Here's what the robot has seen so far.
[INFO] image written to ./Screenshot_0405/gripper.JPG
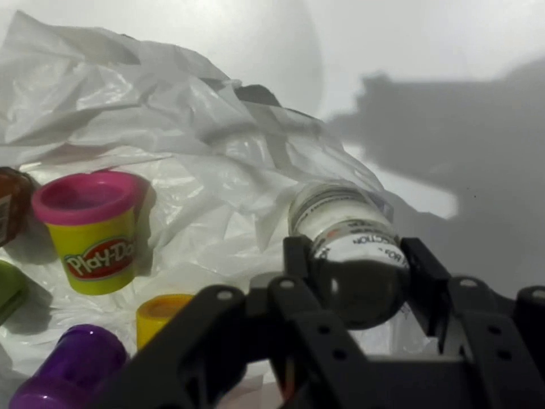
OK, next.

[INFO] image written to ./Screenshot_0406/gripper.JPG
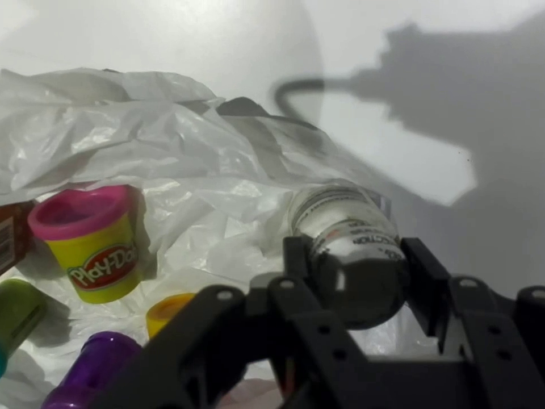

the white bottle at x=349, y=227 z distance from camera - 6.2 inches
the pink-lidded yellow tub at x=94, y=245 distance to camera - 8.5 inches
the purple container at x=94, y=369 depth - 10.4 inches
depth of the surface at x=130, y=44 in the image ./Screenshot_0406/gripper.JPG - 8.5 inches
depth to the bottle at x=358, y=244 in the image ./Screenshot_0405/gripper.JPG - 6.0 inches
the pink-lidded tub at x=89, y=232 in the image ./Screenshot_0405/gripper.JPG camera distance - 8.1 inches
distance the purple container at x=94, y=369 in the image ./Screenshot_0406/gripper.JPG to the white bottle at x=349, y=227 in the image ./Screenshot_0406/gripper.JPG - 7.9 inches
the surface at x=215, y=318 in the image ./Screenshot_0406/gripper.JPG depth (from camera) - 4.2 inches
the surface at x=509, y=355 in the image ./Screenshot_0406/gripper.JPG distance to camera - 3.4 inches
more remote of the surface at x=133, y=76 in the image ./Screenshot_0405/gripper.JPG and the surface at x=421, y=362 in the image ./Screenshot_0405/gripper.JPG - the surface at x=133, y=76 in the image ./Screenshot_0405/gripper.JPG
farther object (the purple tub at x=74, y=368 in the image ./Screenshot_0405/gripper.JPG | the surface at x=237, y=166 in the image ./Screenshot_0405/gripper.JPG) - the purple tub at x=74, y=368 in the image ./Screenshot_0405/gripper.JPG
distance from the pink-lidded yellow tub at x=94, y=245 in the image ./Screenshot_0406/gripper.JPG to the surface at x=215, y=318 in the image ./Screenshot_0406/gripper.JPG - 5.2 inches
